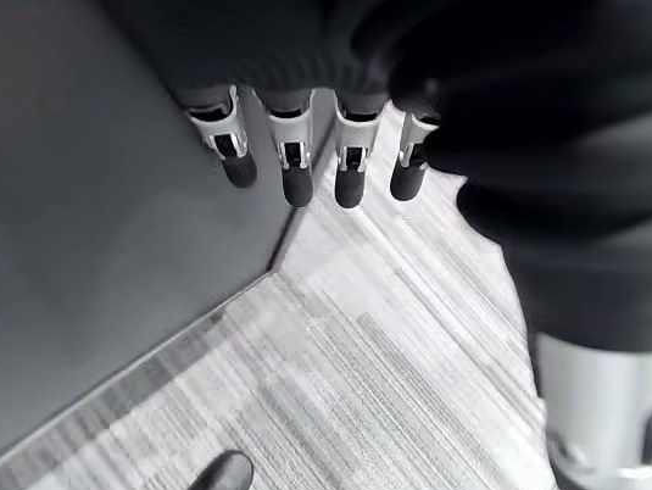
How far away from the viewer does the spot at pixel <81, 245> sit (cm)? Leave out the unit.
=> 18.7
Now find how far the spot at pixel <542, 265> is from the spot at pixel <38, 61>. Report lengths in cm. Leave out the unit.
=> 13.9
Is the spot at pixel <519, 408> nearer the camera than the spot at pixel <542, 265>, or is it the reverse?
=> spot at pixel <542, 265>
closest to cam between the spot at pixel <200, 121> and the spot at pixel <256, 45>?
=> spot at pixel <256, 45>
Please report the distance between the lens and the spot at pixel <193, 89>. Report lengths in cm. Leave out the unit.
=> 12.1
how far between the spot at pixel <193, 89> and the spot at pixel <519, 408>
Report lengths in cm. Leave out the unit.
=> 77.0
Straight-line distance, the spot at pixel <81, 245> to the spot at pixel <200, 121> (cm)? Leave out the unit.
=> 9.2
